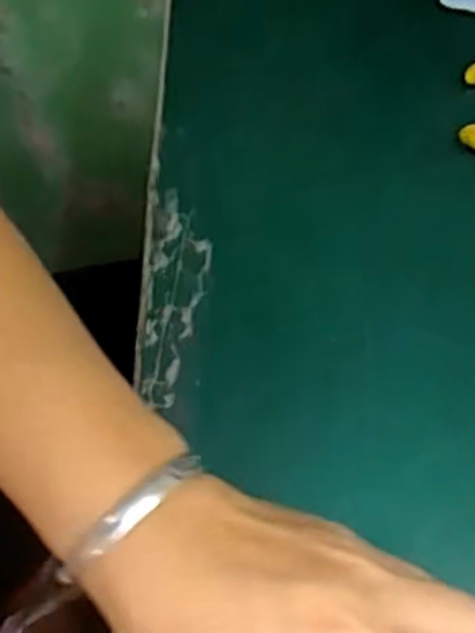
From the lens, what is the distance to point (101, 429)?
0.240m

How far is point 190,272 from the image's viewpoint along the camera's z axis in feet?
1.098

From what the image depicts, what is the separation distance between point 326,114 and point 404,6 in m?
0.067

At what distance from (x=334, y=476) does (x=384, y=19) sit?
20.8 centimetres

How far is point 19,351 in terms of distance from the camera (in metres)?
0.242

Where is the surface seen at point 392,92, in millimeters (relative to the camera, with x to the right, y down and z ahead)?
(64, -91, 375)

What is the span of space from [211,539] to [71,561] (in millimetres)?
42

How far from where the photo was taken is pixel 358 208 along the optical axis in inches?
13.95

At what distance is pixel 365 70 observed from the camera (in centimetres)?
38.1

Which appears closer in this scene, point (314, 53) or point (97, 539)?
point (97, 539)

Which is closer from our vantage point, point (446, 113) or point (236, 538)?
point (236, 538)

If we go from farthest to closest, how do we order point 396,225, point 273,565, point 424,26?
point 424,26
point 396,225
point 273,565

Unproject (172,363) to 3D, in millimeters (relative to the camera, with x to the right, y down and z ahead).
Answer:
(-25, 19, 319)

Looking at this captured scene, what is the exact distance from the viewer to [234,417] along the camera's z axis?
30.8 cm

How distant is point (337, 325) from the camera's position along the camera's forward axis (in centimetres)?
33.3

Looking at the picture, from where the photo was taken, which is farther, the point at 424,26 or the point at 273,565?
the point at 424,26

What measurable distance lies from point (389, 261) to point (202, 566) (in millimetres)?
170

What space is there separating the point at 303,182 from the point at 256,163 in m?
0.021

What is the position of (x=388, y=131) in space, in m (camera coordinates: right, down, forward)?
(0.062, -0.074, 0.368)

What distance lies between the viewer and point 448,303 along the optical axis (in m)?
0.343

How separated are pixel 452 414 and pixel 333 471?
0.054 m

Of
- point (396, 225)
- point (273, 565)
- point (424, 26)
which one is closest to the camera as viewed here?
point (273, 565)

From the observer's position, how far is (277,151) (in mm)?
362
